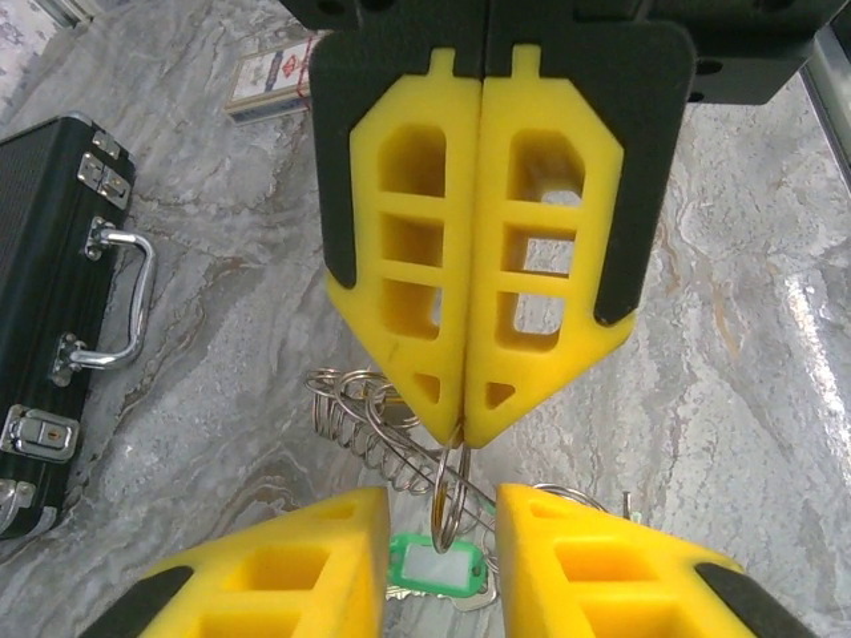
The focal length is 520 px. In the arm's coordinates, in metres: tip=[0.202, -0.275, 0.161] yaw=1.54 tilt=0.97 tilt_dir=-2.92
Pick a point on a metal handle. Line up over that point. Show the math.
Metal handle: pixel (72, 355)
Where the gripper would land: (563, 557)
Gap right in the image ≈ -0.281 m
Gap up in the image ≈ 0.116 m
Image right, in the arm's axes = (cos(yaw), sin(yaw)) = (cos(1.54), sin(1.54)) = (0.031, 1.000)
Image up, in the arm's axes = (-sin(yaw), cos(yaw)) = (-1.000, 0.031)
Move = gap right × image right + gap up × image up = -0.281 × (0.031, 1.000) + 0.116 × (-1.000, 0.031) = (-0.125, -0.277) m
Target = tip + move = (0.202, -0.275) + (-0.125, -0.277) = (0.077, -0.552) m
Length of the move = √((-0.125)² + (-0.277)²) = 0.304 m
Lined up before the move (within 0.02 m)? 0.304 ≥ 0.02, so no
